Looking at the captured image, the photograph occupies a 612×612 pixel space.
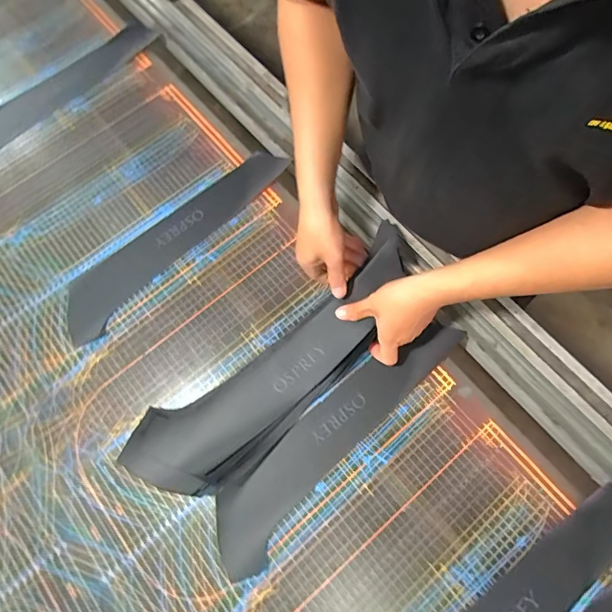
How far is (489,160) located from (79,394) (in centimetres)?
59.8

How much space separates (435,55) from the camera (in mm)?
262

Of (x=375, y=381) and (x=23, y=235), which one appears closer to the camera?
(x=375, y=381)

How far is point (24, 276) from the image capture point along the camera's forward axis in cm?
65.2

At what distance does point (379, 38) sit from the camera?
0.284 metres

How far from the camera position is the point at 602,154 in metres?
0.260

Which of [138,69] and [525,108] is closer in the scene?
[525,108]

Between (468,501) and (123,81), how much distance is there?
91.4cm

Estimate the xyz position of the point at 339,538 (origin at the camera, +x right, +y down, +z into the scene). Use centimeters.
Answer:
(4.4, 30.2, 53.0)

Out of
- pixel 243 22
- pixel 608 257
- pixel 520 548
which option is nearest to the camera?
pixel 608 257

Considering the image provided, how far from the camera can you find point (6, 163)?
716 millimetres

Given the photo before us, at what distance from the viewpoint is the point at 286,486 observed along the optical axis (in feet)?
1.797

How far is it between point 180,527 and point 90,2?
3.336ft

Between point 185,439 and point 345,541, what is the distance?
246mm

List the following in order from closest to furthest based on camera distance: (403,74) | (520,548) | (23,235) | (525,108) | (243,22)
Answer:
(525,108), (403,74), (520,548), (23,235), (243,22)

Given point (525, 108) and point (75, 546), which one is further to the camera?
point (75, 546)

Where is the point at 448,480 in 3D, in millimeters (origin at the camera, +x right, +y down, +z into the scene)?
(191, 233, 547)

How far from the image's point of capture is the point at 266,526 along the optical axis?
532 mm

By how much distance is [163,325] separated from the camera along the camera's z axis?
0.622 m

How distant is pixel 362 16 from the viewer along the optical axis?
278 mm

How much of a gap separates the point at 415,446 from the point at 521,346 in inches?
8.20

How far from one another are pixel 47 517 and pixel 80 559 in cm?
7.1

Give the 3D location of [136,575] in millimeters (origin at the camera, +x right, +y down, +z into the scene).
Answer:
(-218, 347, 525)
